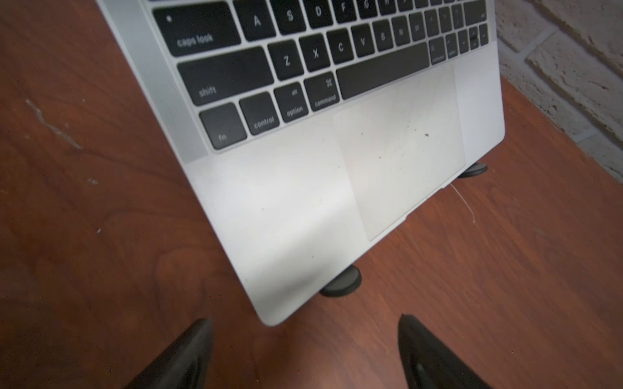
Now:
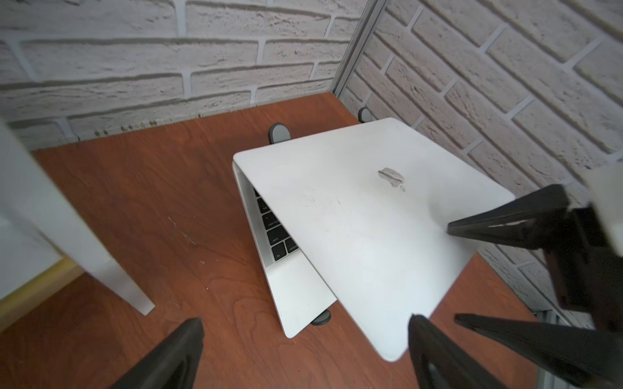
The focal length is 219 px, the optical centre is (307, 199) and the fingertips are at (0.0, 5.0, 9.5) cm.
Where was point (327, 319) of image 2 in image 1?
[355, 283]
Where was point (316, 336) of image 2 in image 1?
[333, 317]
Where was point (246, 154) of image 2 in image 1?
out of view
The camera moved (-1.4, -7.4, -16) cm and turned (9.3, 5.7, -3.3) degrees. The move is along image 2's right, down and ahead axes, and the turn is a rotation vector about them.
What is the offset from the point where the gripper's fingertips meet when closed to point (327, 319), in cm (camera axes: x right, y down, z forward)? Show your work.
Match in image 1: (355, 283)
Lens distortion: small, but non-square pixels can throw off triangulation
Depth by eye ~ 29.4 cm
Right of the camera ~ 2.8 cm
Down from the camera ~ 15.1 cm
Offset = (right, down, depth) - fingertips = (2.8, 15.1, 29.4) - (0.0, 5.0, 9.5) = (2.8, 10.1, 19.9) cm
Between the fingers? no
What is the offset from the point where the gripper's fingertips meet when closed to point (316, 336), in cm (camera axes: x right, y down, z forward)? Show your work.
Match in image 1: (333, 317)
Lens distortion: small, but non-square pixels can throw off triangulation
Depth by eye ~ 29.2 cm
Right of the camera ~ 1.2 cm
Down from the camera ~ 17.1 cm
Offset = (right, down, depth) - fingertips = (1.2, 17.1, 29.2) - (0.0, 5.0, 9.5) = (1.2, 12.1, 19.7) cm
Between the fingers? no
